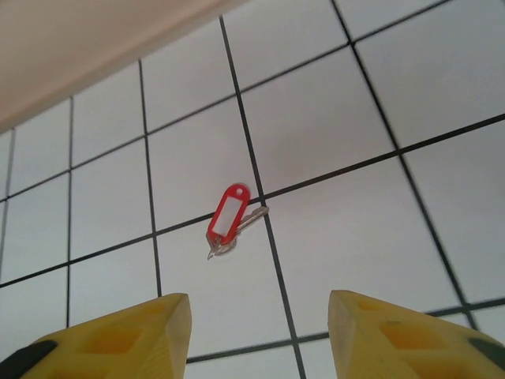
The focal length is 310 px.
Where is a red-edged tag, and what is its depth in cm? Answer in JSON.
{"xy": [230, 211], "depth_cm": 24.1}
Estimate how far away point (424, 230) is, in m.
0.188
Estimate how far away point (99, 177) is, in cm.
31.0
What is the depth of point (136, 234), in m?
0.271
